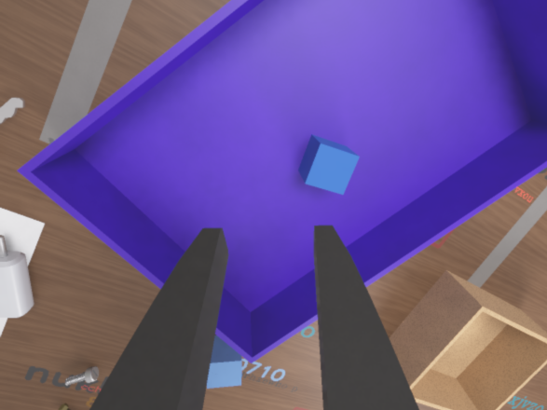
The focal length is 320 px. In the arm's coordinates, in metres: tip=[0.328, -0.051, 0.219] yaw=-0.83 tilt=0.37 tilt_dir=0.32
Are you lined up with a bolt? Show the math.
Bolt: pixel (88, 375)
Going straight down, the gripper lands at: (254, 147)
Gap right in the picture ≈ -0.150 m
Gap up in the picture ≈ -0.181 m
Picture right, in the arm's axes = (cos(yaw), sin(yaw)) = (cos(-0.83), sin(-0.83)) = (0.675, -0.738)
Picture up, in the arm's axes = (-sin(yaw), cos(yaw)) = (0.738, 0.675)
Move = gap right · picture right + gap up · picture up = -0.150 · (0.675, -0.738) + (-0.181) · (0.738, 0.675) = (-0.235, -0.011) m
Goal = tip + move = (0.328, -0.051) + (-0.235, -0.011) = (0.093, -0.062) m
Distance to move = √((-0.235)² + (-0.011)²) = 0.235 m
Lined up (within 0.02 m)? 0.235 ≥ 0.02, so no
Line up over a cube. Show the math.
Cube: pixel (327, 165)
Going straight down, the gripper lands at: (254, 147)
Gap right in the picture ≈ 0.046 m
Gap up in the picture ≈ -0.008 m
Picture right, in the arm's axes = (cos(yaw), sin(yaw)) = (cos(-0.83), sin(-0.83)) = (0.675, -0.738)
Picture up, in the arm's axes = (-sin(yaw), cos(yaw)) = (0.738, 0.675)
Move = gap right · picture right + gap up · picture up = 0.046 · (0.675, -0.738) + (-0.008) · (0.738, 0.675) = (0.025, -0.039) m
Goal = tip + move = (0.328, -0.051) + (0.025, -0.039) = (0.353, -0.090) m
Distance to move = √(0.025² + (-0.039)²) = 0.046 m
Lined up already (within 0.02 m)? 0.046 ≥ 0.02, so no
